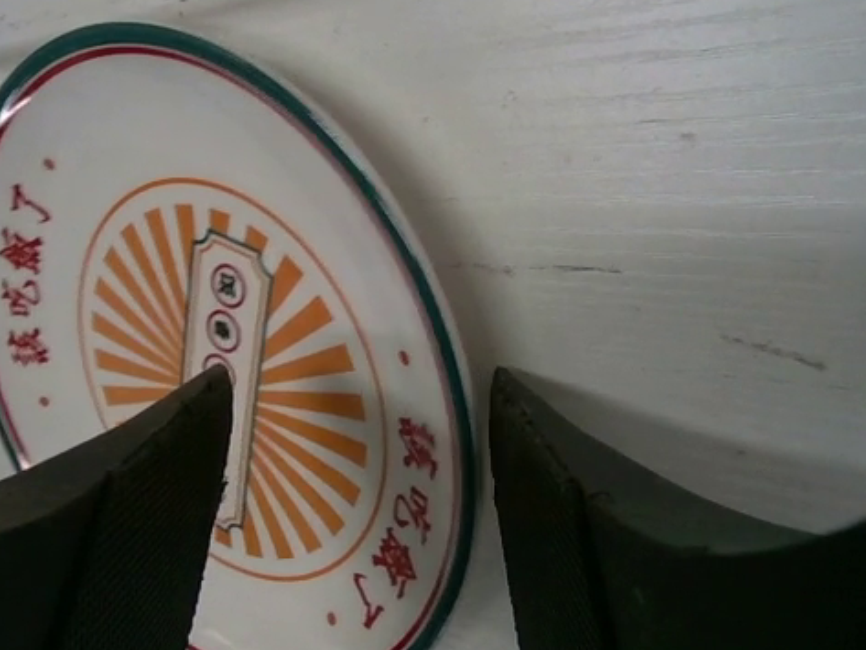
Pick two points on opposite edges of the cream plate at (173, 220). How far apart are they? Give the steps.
Real span ≈ 17.2 cm
Opposite edges: (4, 87), (444, 619)
Span in the image = √((444 − 4)² + (619 − 87)²) = 690 px
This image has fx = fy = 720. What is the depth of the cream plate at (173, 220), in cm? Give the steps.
Distance = focal length × real span ÷ span in the image = 720 × 17.2 ÷ 690 = 17.9 cm
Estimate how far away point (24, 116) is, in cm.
19.0
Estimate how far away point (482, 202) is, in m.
0.139
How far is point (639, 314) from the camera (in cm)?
12.8
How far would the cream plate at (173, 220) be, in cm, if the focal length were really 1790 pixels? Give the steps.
Distance = focal length × real span ÷ span in the image = 1790 × 17.2 ÷ 690 = 44.6 cm
